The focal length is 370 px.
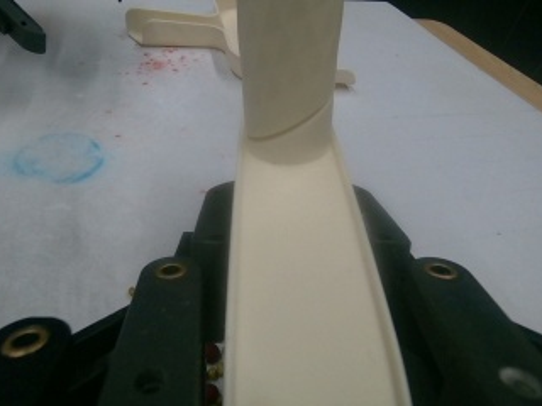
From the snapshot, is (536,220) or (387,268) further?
(536,220)

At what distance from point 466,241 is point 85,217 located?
0.666 feet

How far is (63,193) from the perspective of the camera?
18.7 centimetres

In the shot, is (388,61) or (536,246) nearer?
(536,246)

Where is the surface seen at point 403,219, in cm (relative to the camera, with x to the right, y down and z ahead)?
(7.6, 0.9, 21.3)

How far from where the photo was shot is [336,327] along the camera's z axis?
0.067 m

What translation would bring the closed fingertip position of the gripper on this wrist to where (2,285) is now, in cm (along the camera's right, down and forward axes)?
(-11.6, 2.8, 3.5)

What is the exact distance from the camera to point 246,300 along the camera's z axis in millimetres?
71

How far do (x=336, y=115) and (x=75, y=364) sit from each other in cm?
25.4

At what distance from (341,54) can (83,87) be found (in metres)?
0.239

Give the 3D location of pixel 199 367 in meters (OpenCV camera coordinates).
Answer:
(-0.010, 0.023, 0.051)

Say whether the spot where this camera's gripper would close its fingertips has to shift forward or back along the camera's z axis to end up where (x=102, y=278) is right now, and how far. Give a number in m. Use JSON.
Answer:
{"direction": "forward", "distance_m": 0.045}

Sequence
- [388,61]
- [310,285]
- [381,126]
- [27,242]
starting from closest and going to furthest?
[310,285], [27,242], [381,126], [388,61]

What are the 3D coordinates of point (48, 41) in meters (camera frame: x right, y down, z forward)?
(-0.188, -0.137, 0.301)

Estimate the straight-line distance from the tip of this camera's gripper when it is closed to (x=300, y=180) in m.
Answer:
0.022

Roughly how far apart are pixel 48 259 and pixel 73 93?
0.144 m

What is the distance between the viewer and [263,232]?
0.083m

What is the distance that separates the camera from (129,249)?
0.169 metres

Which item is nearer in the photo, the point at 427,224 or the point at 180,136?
the point at 427,224

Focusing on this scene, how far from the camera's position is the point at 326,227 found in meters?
0.084

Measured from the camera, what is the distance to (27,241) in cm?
16.4

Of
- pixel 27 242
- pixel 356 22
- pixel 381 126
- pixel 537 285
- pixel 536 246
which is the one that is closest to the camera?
pixel 27 242

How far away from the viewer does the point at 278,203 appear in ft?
0.293

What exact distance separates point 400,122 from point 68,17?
0.317 m

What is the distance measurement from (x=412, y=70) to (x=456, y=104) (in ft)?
0.201

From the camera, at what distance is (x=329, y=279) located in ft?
0.243

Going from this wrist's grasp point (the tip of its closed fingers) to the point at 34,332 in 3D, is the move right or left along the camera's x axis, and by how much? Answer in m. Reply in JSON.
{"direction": "left", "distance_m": 0.043}
